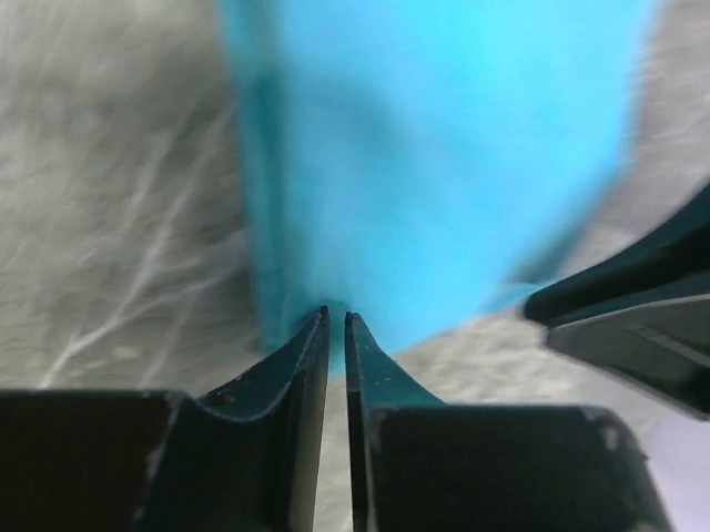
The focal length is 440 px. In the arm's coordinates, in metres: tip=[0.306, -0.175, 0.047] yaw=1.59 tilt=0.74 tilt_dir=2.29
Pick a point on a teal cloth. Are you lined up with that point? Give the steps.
Teal cloth: at (433, 144)
Spot straight below the gripper: (292, 285)
Gap right in the picture: about 0.061 m
Gap up in the picture: about 0.051 m
Picture right, in the arm's axes = (cos(yaw), sin(yaw)) = (cos(1.59), sin(1.59)) = (-0.019, 1.000)
Picture up, in the arm's axes = (-sin(yaw), cos(yaw)) = (-1.000, -0.019)
Move = gap right * picture right + gap up * picture up = 0.061 * (-0.019, 1.000) + 0.051 * (-1.000, -0.019) = (-0.052, 0.060) m
Target = tip + move = (0.306, -0.175) + (-0.052, 0.060) = (0.254, -0.115) m
Distance to move = sqrt((-0.052)^2 + 0.060^2) = 0.079 m
Lined up (within 0.02 m)? 0.079 >= 0.02, so no
